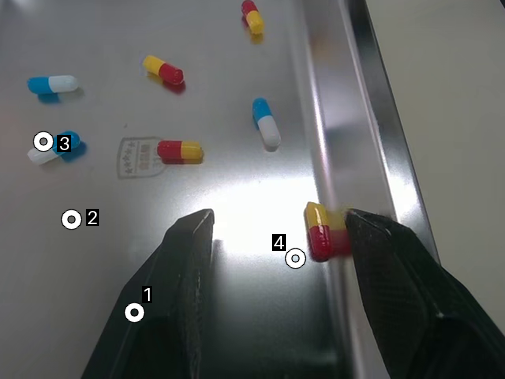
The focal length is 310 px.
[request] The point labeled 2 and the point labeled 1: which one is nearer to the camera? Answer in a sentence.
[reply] Of the two, the point labeled 2 and the point labeled 1, the one nearest the camera is the point labeled 1.
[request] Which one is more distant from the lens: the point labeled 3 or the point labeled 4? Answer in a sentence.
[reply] Of the point labeled 3 and the point labeled 4, the one with the larger depth is the point labeled 3.
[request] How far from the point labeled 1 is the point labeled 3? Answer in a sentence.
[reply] The vector from the point labeled 3 to the point labeled 1 has a length of 0.116 m.
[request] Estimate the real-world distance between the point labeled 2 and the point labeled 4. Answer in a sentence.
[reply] The segment joining the point labeled 2 and the point labeled 4 has a length of 0.092 m.
